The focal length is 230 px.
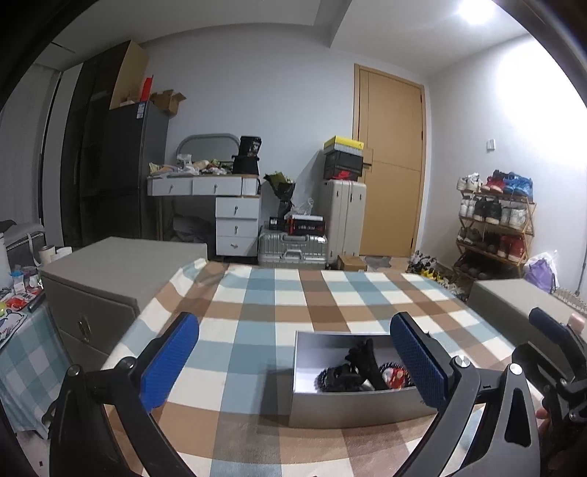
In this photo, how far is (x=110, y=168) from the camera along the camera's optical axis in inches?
54.77

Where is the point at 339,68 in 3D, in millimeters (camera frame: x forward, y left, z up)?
(1775, -484, 1936)

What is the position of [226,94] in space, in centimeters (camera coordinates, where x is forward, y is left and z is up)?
(176.7, 66.4, 154.9)

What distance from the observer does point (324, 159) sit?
205.8 centimetres

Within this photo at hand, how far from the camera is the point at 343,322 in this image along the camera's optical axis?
1.281ft

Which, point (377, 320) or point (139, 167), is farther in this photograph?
point (139, 167)

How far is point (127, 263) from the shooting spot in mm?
433

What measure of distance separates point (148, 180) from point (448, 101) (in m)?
3.050

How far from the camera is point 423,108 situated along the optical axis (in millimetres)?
1937

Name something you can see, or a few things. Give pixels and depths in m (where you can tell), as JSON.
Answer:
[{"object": "grey open-topped box", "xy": [351, 407], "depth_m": 0.167}, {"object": "black beaded bracelet", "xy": [332, 378]}, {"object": "wooden door", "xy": [391, 161], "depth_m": 2.115}, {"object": "white drawer desk", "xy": [235, 216], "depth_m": 1.680}, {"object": "shoe rack", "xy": [495, 224]}]

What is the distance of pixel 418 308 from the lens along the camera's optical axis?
0.444 meters

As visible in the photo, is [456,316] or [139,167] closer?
[456,316]

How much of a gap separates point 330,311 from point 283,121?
2.021 m

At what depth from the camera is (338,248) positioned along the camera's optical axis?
1768 mm

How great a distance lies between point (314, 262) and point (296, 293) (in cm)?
108.4

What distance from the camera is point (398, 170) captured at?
2.148 m

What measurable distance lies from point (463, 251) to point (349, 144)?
1.327 metres

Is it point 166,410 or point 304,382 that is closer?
point 166,410
